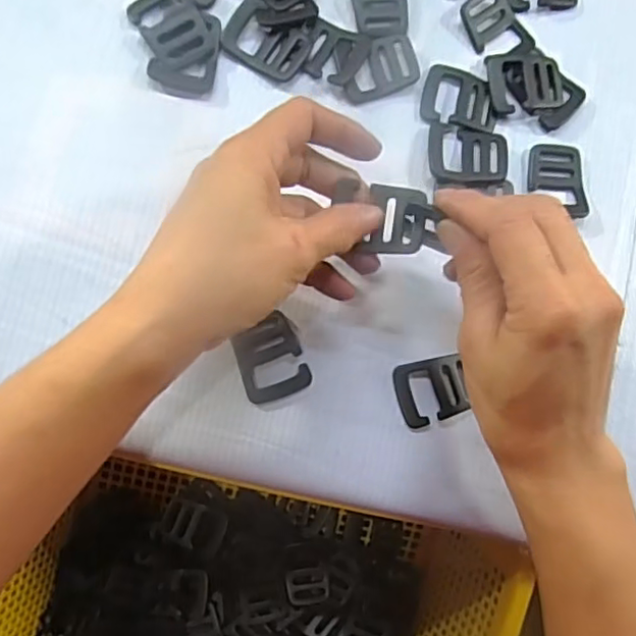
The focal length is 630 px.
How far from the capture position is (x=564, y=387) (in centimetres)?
23.7

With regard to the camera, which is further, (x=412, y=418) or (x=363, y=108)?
(x=363, y=108)

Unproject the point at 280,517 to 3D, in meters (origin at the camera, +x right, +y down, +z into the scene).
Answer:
(-0.026, 0.141, 0.428)

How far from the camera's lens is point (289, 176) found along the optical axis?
289 mm

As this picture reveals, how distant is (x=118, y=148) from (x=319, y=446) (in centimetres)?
18.1

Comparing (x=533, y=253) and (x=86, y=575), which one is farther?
(x=86, y=575)

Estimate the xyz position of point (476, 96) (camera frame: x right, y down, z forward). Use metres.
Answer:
(0.087, -0.119, 0.356)

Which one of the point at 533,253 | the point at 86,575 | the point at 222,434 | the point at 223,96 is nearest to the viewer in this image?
the point at 533,253

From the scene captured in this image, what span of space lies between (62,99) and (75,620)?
318 millimetres

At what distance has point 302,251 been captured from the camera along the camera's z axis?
0.807 feet

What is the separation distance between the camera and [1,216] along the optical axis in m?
0.313

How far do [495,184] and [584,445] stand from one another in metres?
0.157

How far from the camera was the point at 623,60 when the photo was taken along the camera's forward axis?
0.377 meters

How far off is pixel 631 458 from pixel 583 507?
0.105m

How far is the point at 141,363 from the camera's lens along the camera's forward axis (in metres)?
0.228

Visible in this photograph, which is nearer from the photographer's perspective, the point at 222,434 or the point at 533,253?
the point at 533,253

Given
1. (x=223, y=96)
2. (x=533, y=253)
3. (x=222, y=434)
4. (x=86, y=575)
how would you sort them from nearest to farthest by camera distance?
(x=533, y=253) → (x=222, y=434) → (x=223, y=96) → (x=86, y=575)

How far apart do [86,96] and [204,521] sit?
0.266m

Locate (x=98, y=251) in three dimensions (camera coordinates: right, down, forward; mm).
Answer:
(-109, -31, 318)

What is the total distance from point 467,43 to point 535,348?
210 mm

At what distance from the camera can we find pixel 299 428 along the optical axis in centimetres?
31.2

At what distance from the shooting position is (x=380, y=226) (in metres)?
0.291

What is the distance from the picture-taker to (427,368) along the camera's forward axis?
1.057 ft
